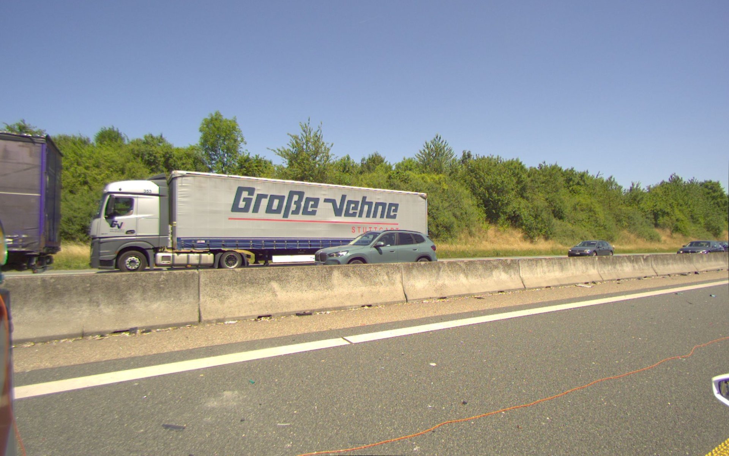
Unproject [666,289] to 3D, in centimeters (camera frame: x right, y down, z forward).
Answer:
(806, 152, 1006)

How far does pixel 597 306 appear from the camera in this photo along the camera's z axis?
7546 mm

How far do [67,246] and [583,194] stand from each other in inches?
2640

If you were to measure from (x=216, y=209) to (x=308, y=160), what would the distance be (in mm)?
17420

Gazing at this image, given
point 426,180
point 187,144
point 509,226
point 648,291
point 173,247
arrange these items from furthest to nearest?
point 509,226
point 426,180
point 187,144
point 173,247
point 648,291

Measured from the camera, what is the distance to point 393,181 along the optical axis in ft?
125

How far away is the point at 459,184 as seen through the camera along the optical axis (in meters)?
46.4

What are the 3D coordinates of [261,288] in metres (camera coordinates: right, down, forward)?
(-1.81, 0.95, 6.41)

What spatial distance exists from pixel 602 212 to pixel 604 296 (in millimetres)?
57877

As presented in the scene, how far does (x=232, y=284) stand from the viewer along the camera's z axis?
617cm

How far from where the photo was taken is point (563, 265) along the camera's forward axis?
37.2 ft

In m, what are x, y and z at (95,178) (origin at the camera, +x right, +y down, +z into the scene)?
(-7.66, -1.41, 10.53)

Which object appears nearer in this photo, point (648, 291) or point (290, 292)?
point (290, 292)

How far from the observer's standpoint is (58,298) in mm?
4975

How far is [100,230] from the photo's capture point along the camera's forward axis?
10537mm

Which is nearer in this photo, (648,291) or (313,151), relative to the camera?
(648,291)

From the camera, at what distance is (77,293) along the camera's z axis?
201 inches

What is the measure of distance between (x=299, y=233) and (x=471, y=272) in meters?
10.8

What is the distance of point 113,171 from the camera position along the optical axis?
1075 centimetres

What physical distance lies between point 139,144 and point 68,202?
20.0m

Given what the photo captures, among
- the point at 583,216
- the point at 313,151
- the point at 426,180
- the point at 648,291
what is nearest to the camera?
the point at 648,291

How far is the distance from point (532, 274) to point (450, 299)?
3.76m

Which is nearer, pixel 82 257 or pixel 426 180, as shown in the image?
pixel 82 257
